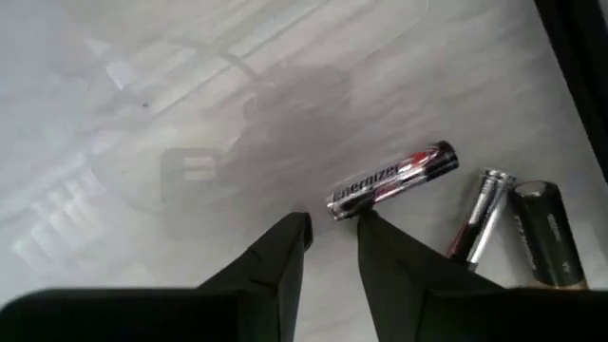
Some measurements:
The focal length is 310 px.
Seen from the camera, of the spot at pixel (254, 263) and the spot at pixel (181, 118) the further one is the spot at pixel (181, 118).
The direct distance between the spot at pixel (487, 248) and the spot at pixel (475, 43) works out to 70 mm.
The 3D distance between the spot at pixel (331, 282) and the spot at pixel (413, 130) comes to 63 mm.
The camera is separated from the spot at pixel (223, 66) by 104 mm.
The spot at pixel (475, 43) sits 100 mm from the camera.
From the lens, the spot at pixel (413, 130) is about 105 mm away.
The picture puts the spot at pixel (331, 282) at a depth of 116 mm.
